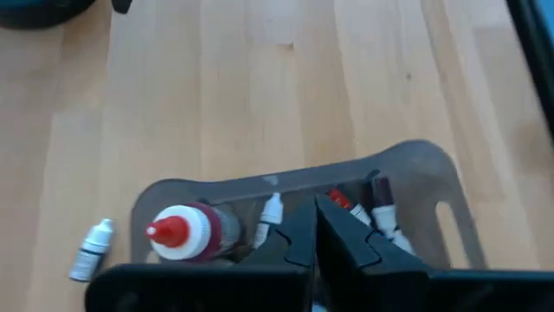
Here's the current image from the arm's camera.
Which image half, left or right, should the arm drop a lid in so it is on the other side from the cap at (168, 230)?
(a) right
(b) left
a

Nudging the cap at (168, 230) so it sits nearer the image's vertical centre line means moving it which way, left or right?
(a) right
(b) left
a

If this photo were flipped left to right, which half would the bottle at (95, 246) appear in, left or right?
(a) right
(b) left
a

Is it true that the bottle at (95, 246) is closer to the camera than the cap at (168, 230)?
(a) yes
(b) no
b

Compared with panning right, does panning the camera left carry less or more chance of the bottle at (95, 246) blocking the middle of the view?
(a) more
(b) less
a

